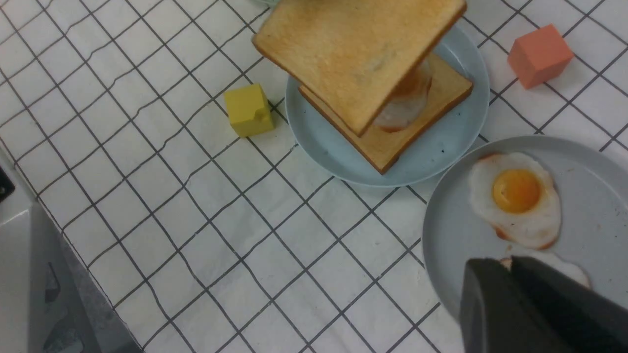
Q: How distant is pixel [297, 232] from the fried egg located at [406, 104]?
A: 14.8 cm
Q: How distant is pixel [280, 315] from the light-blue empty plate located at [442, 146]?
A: 21.0 cm
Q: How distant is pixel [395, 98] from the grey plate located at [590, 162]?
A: 17.5 cm
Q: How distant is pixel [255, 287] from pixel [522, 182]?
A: 24.9 cm
